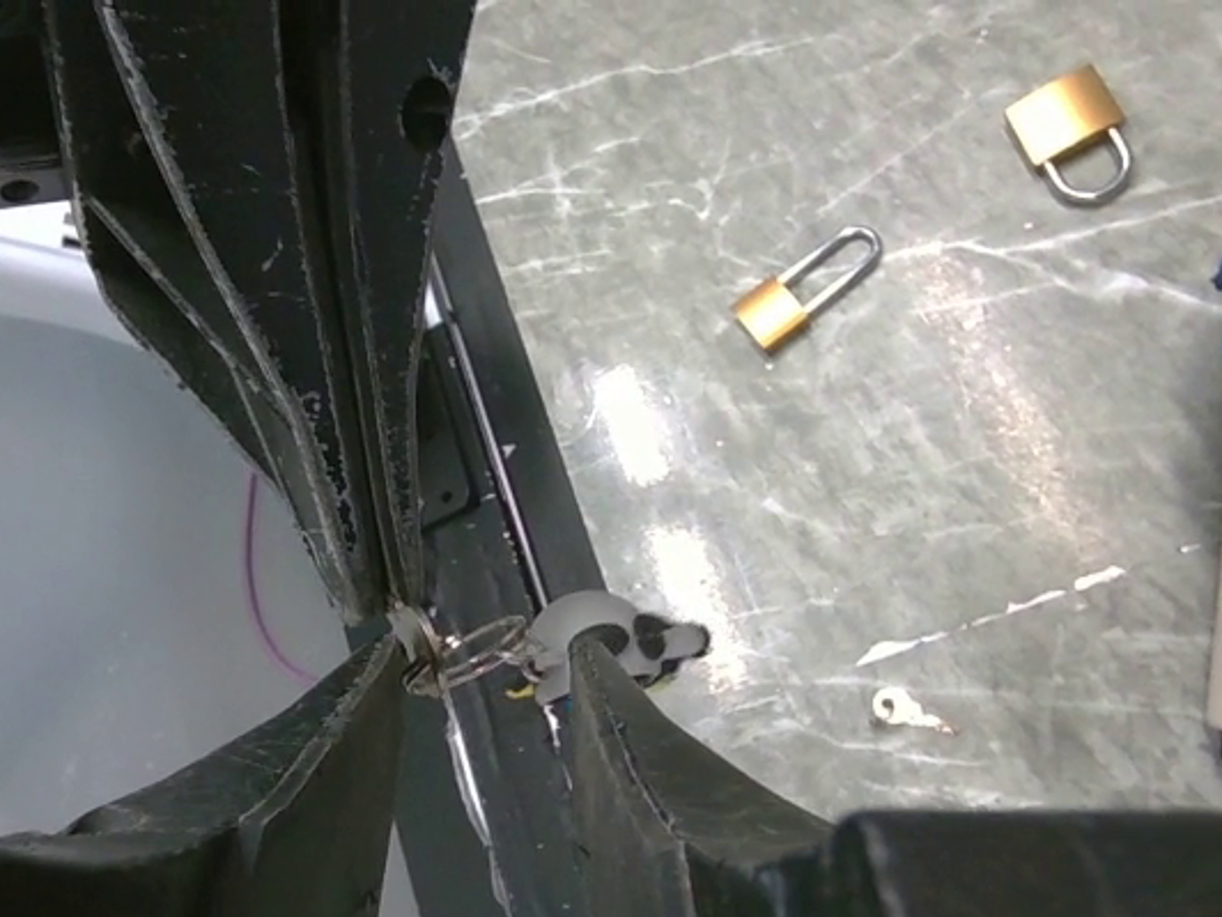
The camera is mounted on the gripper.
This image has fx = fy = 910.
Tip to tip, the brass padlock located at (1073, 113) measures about 6 cm.
